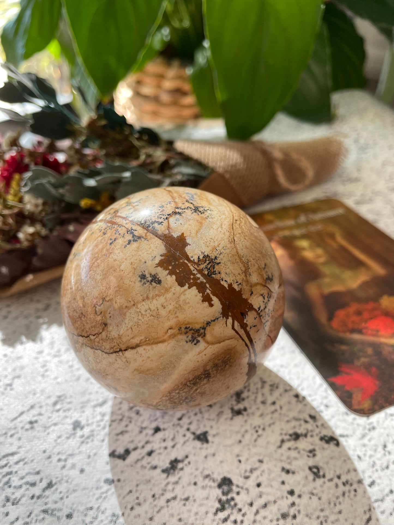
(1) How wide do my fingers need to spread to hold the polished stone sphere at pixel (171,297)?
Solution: 7.3 cm
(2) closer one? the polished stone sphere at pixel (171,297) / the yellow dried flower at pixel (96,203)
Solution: The polished stone sphere
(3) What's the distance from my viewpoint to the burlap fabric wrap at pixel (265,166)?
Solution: 29.2 cm
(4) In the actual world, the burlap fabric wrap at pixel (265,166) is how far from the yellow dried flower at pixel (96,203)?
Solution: 10.1 cm
